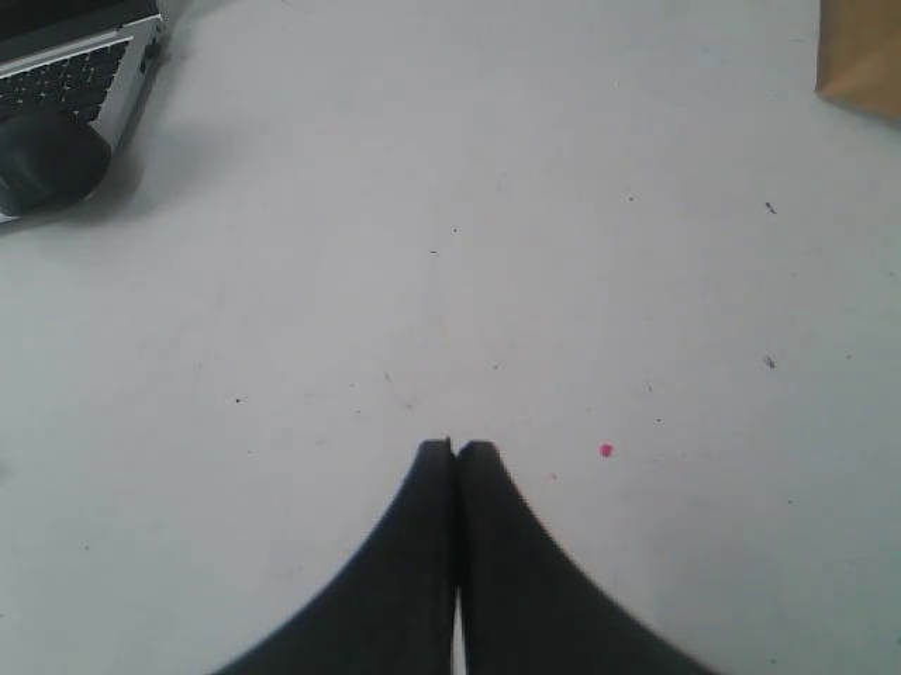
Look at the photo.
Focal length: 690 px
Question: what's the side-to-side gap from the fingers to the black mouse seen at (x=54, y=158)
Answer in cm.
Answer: Roughly 22.1 cm left for the black mouse seen at (x=54, y=158).

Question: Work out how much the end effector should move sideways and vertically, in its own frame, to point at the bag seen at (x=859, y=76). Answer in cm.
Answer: The alignment correction needed for the bag seen at (x=859, y=76) in the gripper's frame is 17.0 cm right and 5.9 cm up.

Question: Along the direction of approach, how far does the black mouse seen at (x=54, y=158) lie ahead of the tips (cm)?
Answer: Approx. 29.2 cm.

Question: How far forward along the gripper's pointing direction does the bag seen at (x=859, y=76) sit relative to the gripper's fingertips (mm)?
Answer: That'd be 207 mm.

